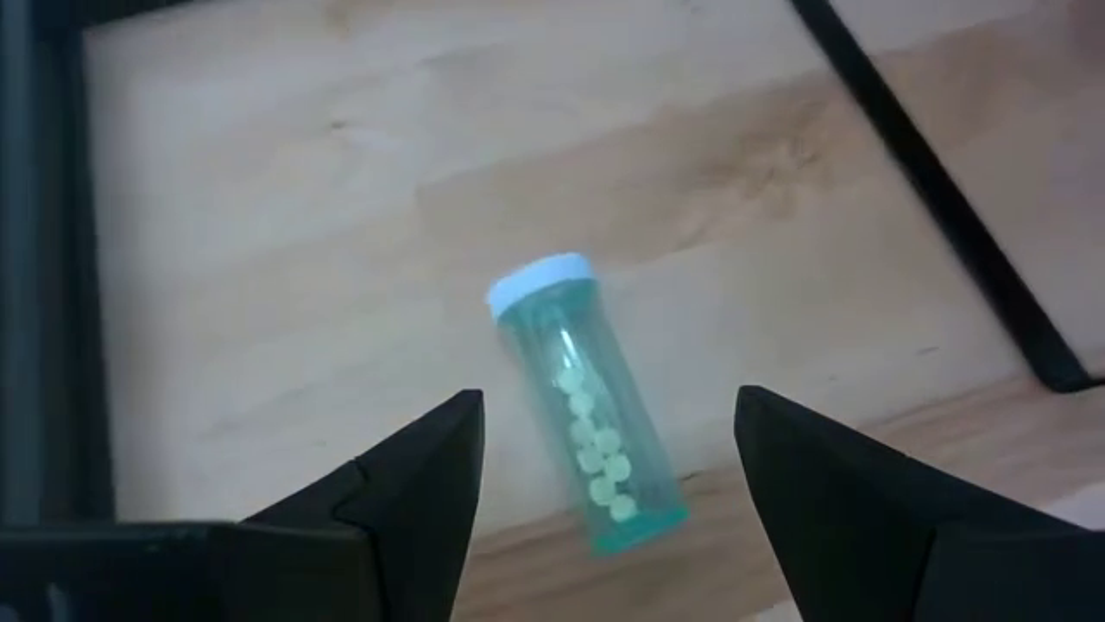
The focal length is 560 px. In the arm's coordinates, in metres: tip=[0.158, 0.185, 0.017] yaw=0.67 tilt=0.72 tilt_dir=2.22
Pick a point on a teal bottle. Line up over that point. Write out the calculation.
Teal bottle: pixel (587, 406)
Spot straight below the gripper: (600, 434)
Offset right in the picture ≈ -0.002 m
Offset up in the picture ≈ 0.007 m
Picture right, in the arm's axes = (cos(yaw), sin(yaw)) = (cos(0.67), sin(0.67)) = (0.784, 0.621)
Picture up, in the arm's axes = (-sin(yaw), cos(yaw)) = (-0.621, 0.784)
Move = offset right × picture right + offset up × picture up = -0.002 × (0.784, 0.621) + 0.007 × (-0.621, 0.784) = (-0.006, 0.004) m
Target = tip + move = (0.158, 0.185) + (-0.006, 0.004) = (0.152, 0.189) m
Distance to move = √((-0.006)² + 0.004²) = 0.007 m
Lined up before the move (within 0.02 m)? 0.007 < 0.02, so yes
